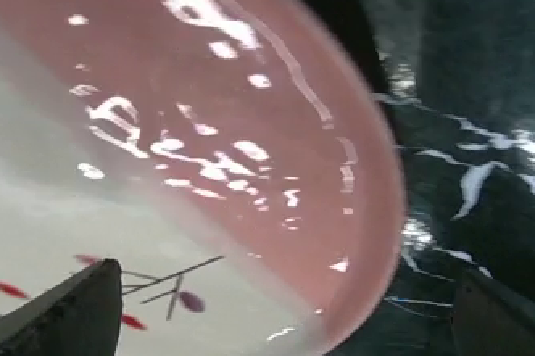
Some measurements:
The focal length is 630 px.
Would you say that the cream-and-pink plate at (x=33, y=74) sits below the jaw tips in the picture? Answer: No.
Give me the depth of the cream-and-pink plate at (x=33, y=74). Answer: 14.7 cm.
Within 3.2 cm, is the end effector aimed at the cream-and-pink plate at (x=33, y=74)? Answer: No.
